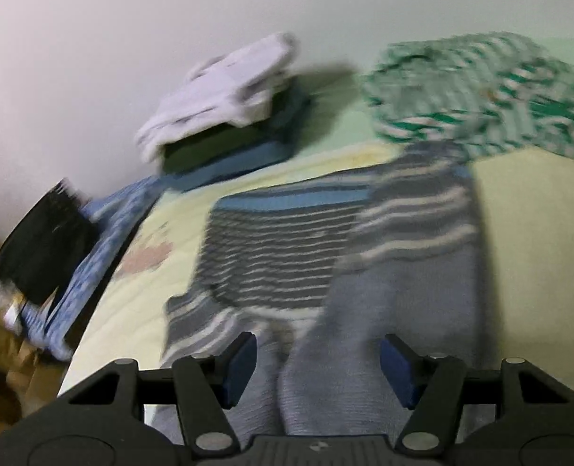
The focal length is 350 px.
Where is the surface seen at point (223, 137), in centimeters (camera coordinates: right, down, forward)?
(-8.4, -12.5, 44.3)

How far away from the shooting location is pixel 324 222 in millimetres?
336

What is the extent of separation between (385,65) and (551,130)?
9.54 inches

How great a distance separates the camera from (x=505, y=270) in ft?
0.70

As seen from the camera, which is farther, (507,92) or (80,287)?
(80,287)

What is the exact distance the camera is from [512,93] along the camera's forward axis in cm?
29.7

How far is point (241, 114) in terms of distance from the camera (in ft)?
1.28

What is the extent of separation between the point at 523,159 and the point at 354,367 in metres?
0.25

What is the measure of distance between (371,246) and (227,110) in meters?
0.24

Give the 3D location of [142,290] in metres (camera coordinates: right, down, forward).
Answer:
(-0.190, 0.073, 0.427)

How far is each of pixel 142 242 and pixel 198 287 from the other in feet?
0.74

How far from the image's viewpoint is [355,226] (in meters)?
0.31

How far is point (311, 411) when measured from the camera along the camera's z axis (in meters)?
0.21

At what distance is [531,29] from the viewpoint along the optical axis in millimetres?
393

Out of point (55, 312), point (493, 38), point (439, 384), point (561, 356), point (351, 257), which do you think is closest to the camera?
point (439, 384)

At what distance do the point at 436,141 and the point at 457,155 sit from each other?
0.03 m

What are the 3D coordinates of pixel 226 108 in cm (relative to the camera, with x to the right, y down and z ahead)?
(-7.3, -14.7, 39.5)

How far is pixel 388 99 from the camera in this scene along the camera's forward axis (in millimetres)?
401

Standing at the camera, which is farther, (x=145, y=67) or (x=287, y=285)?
(x=145, y=67)

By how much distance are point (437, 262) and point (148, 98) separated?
0.70m

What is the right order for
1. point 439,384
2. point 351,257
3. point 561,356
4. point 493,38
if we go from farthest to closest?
point 493,38, point 351,257, point 561,356, point 439,384

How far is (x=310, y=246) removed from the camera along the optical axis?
12.74 inches

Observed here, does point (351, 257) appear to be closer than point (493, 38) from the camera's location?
Yes
